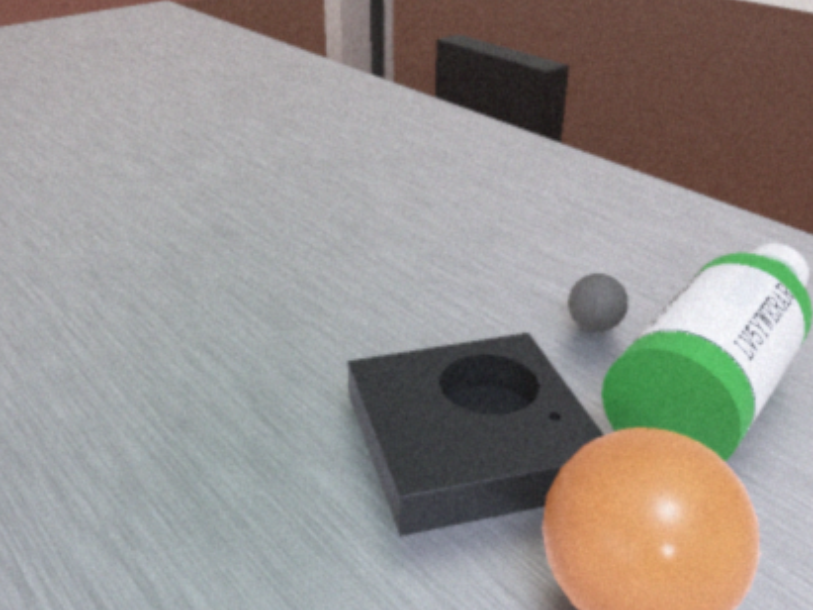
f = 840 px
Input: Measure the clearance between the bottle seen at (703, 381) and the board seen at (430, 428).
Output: ~8 mm
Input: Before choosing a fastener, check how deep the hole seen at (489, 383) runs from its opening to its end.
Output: ~17 mm
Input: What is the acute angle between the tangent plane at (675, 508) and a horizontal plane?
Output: ~32°
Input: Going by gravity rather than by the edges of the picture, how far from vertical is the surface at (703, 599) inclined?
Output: ~11°
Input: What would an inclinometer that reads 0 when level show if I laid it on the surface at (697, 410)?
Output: ~90°
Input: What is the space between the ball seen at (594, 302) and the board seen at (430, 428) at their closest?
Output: ~37 mm
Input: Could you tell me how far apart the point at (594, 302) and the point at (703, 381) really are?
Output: ~101 mm
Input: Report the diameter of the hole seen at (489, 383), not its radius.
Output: ~42 mm
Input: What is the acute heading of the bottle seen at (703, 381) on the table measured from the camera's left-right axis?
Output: ~53°
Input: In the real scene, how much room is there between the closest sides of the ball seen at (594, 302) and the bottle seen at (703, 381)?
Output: ~24 mm
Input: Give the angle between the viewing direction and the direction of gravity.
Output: ~58°
